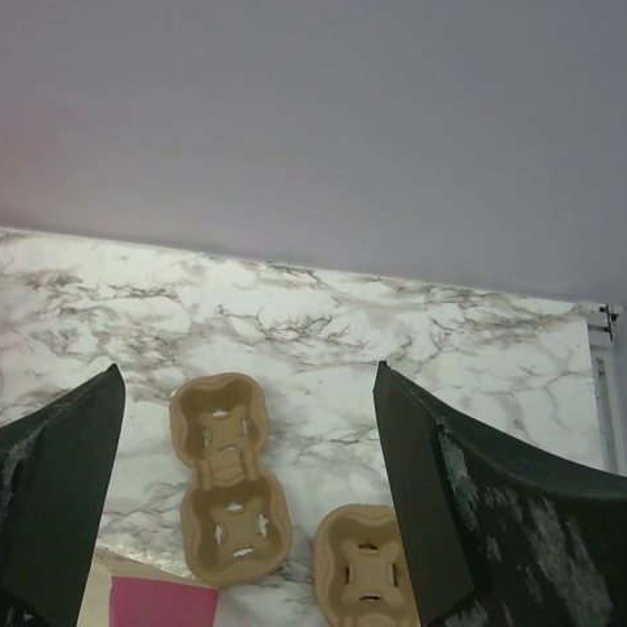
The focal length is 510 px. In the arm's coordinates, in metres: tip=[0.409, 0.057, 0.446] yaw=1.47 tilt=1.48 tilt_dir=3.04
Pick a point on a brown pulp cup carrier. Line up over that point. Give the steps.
Brown pulp cup carrier: at (234, 512)
Going straight down, the gripper lands at: (292, 585)
Gap right in the picture ≈ -0.058 m
Gap up in the picture ≈ 0.068 m
Picture right, in the arm's axes = (cos(yaw), sin(yaw)) = (cos(1.47), sin(1.47)) = (0.101, 0.995)
Picture up, in the arm's axes = (-sin(yaw), cos(yaw)) = (-0.995, 0.101)
Move = gap right × picture right + gap up × picture up = -0.058 × (0.101, 0.995) + 0.068 × (-0.995, 0.101) = (-0.074, -0.051) m
Goal = tip + move = (0.409, 0.057) + (-0.074, -0.051) = (0.335, 0.006) m
Length of the move = √((-0.074)² + (-0.051)²) = 0.090 m
Lined up before the move (within 0.02 m)? 0.090 ≥ 0.02, so no
